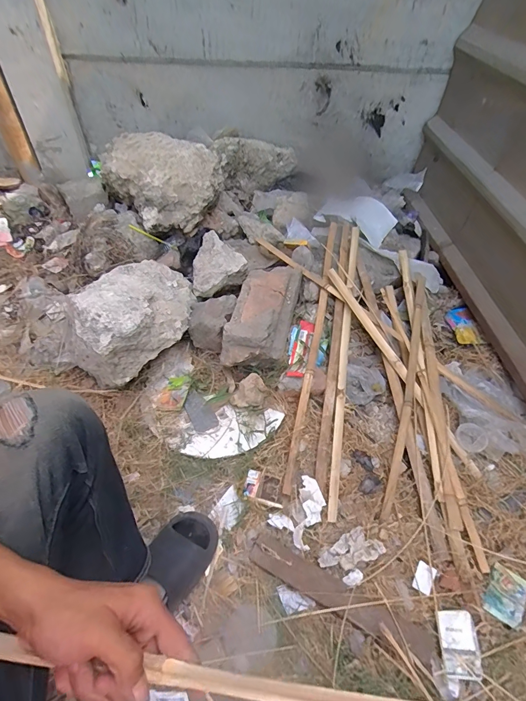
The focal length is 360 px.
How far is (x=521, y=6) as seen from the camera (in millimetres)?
1017

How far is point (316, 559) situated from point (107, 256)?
3.181 feet

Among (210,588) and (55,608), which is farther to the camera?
(210,588)

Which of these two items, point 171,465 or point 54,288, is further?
point 54,288

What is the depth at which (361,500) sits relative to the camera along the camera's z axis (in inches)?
32.25

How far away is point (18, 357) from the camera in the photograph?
37.11 inches

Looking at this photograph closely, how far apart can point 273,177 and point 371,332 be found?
804 mm

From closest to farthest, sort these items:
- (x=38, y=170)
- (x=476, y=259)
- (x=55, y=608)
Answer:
(x=55, y=608)
(x=476, y=259)
(x=38, y=170)

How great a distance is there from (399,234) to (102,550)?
1.29 meters

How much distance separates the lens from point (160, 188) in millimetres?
1081

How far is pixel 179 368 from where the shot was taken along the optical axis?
3.250ft

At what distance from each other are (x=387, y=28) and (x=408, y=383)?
1.15m

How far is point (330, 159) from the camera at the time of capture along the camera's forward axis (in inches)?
58.30

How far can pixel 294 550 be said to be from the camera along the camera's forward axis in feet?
2.46

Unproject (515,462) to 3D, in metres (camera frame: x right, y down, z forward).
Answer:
(0.594, 0.263, 0.856)

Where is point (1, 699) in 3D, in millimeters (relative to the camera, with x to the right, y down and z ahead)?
(-253, 338, 353)

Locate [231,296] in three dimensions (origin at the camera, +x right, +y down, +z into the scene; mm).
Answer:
(-86, -147, 994)

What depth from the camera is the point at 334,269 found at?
1143 mm

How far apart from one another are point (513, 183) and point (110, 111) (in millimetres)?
1367

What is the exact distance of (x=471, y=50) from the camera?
1.13 meters

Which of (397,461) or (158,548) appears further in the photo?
(397,461)

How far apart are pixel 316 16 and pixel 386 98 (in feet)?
1.18

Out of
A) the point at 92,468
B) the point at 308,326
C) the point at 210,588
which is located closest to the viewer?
the point at 92,468
